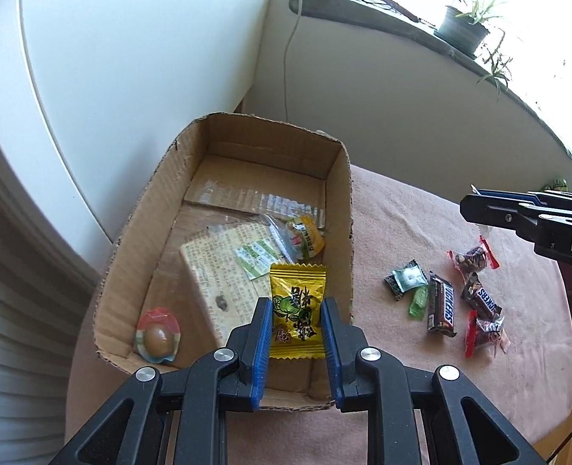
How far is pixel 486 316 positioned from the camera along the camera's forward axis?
0.245 metres

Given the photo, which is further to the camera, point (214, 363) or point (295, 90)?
point (295, 90)

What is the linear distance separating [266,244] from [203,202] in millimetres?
94

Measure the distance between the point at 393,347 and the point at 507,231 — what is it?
14.22 inches

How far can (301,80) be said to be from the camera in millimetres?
606

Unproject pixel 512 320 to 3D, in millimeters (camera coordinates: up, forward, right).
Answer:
(-130, 259, 335)

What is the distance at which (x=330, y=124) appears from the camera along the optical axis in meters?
0.704

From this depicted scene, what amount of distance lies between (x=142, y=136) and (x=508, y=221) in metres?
0.316

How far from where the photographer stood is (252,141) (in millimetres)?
285

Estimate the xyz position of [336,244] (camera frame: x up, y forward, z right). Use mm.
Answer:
(-10, 229, 45)

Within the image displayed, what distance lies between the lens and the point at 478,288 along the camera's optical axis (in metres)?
0.257

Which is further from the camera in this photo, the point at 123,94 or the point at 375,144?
the point at 375,144

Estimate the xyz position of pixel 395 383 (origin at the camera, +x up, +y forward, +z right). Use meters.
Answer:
(-0.043, 0.061, 0.031)

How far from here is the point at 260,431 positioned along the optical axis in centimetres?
16.0

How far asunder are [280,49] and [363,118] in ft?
0.987

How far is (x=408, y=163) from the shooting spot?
29.98 inches

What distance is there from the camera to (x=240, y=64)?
1.572ft

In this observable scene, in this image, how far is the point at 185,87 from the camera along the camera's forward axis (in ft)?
0.945

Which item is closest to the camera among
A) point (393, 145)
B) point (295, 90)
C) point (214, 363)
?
point (214, 363)

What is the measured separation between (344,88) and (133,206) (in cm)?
59.5

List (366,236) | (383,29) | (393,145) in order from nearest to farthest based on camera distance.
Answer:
(366,236) < (383,29) < (393,145)

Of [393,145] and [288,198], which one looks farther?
[393,145]

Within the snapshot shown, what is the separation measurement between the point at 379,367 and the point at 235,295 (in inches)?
5.19
